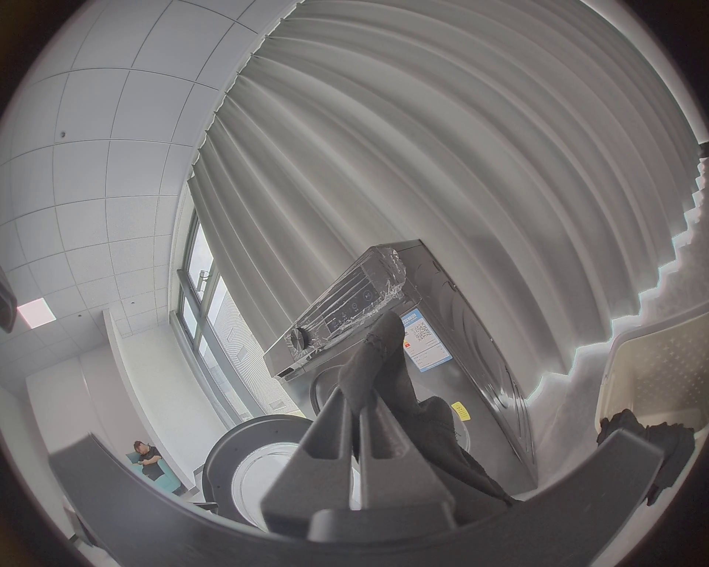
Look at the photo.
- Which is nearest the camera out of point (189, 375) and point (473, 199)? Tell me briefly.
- Comparing point (189, 375) and point (473, 199), the smaller distance from the camera belongs to point (473, 199).
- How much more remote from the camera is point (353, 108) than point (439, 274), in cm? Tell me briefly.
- With point (439, 274) set to zero depth, point (353, 108) sits at 8.8 centimetres.
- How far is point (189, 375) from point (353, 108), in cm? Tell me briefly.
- A straight line from point (189, 375) to point (353, 108) would be 443.3 centimetres long.
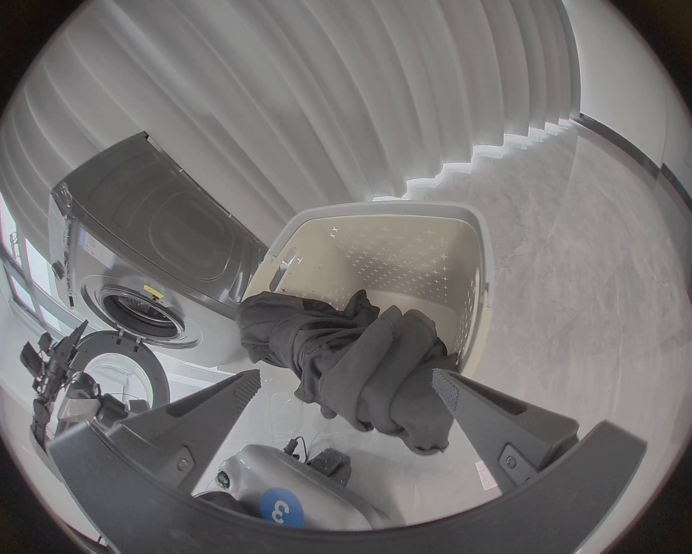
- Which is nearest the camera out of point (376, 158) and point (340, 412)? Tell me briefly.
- Comparing point (376, 158) and point (340, 412), the smaller distance from the camera belongs to point (340, 412).
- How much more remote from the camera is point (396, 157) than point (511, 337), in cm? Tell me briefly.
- With point (511, 337) set to zero depth, point (396, 157) sits at 28.3 centimetres.
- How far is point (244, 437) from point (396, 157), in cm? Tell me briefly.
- A straight line from point (244, 437) to point (396, 157) would be 124.5 centimetres long.
